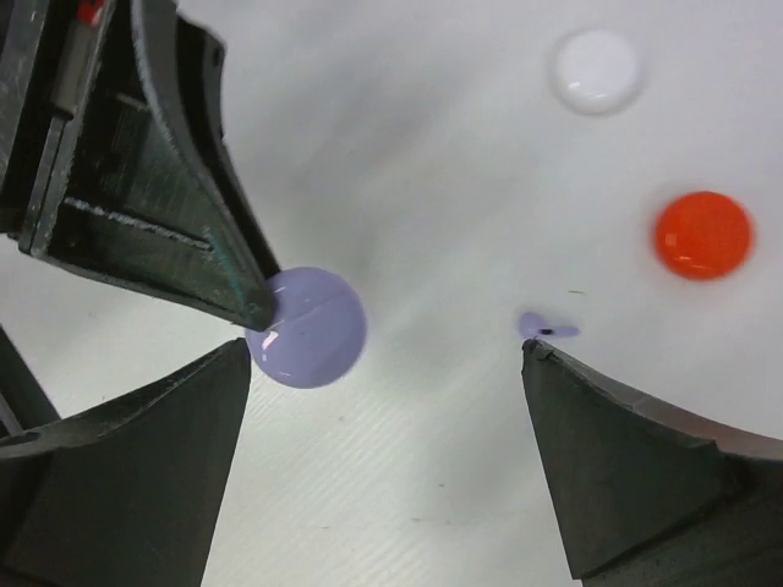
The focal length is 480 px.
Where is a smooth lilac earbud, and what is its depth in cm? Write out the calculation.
Position in the image: (534, 327)
Endpoints: (518, 325), (571, 325)
Size in pixels = 571 - 518 = 53 px
Actual size ≈ 3.1 cm
Distance = focal length * actual size / size in pixels = 480 * 3.1 / 53 = 28.1 cm
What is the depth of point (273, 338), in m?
0.184
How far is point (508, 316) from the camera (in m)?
0.282
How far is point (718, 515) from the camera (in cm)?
6.1
